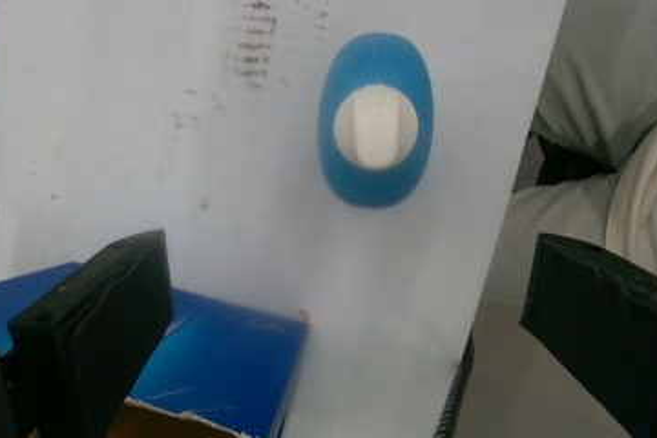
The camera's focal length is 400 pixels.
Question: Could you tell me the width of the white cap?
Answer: 32 millimeters.

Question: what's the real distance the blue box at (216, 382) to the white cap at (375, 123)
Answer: 201 millimeters.

